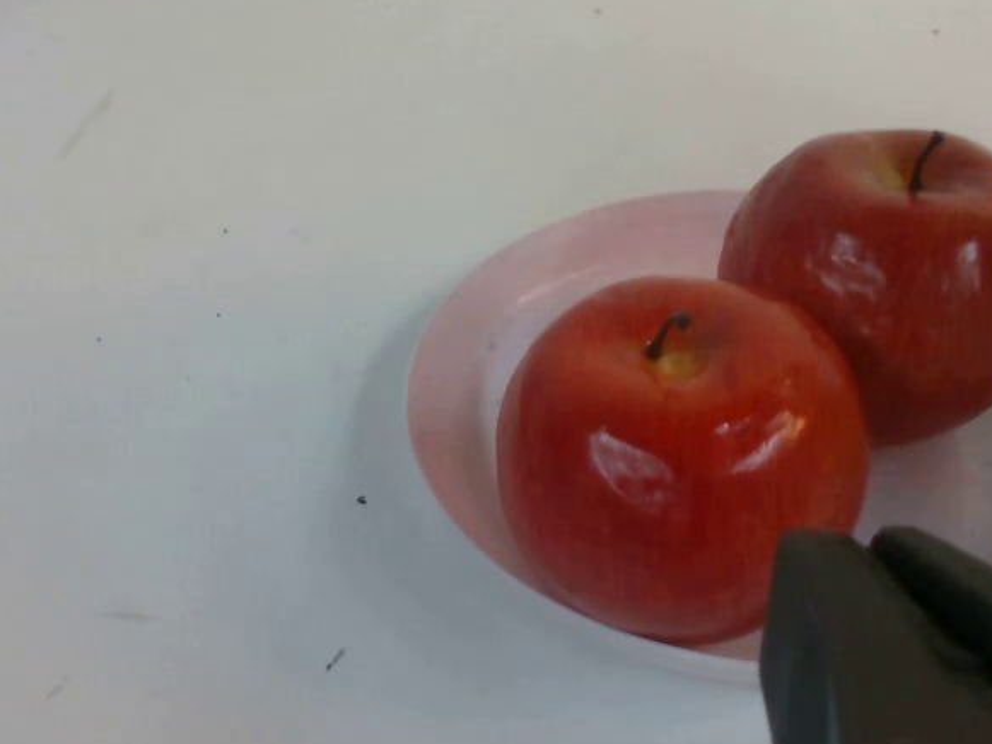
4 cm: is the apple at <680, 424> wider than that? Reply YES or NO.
YES
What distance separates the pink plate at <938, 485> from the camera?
27.4 cm
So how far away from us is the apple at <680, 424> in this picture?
20.0 cm
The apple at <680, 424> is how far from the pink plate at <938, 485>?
11.3 cm
